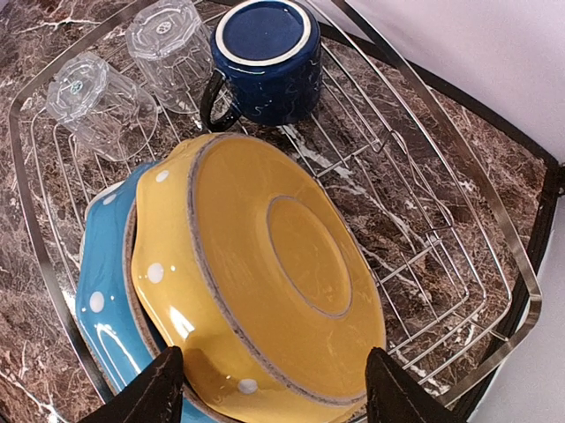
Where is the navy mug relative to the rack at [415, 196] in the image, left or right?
left
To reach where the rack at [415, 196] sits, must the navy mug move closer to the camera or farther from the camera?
farther
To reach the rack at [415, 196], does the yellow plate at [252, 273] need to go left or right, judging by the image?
right
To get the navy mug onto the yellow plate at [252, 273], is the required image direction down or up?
down
